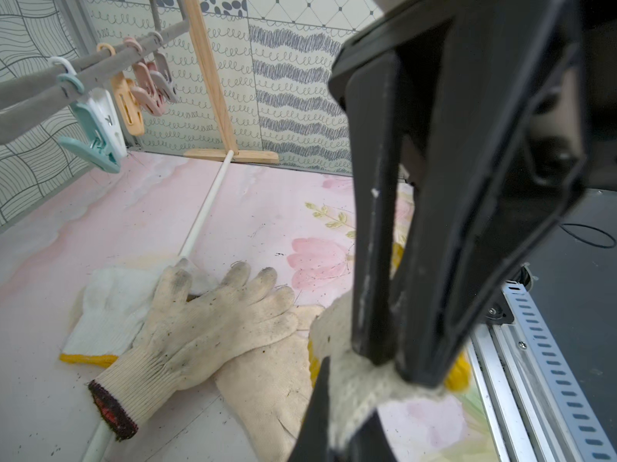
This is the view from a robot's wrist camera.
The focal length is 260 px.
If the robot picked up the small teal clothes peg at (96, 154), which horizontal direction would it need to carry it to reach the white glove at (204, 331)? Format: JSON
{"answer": "right"}

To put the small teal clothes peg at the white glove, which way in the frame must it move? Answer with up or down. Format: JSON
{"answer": "down"}

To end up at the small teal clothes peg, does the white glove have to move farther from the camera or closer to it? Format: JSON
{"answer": "closer"}

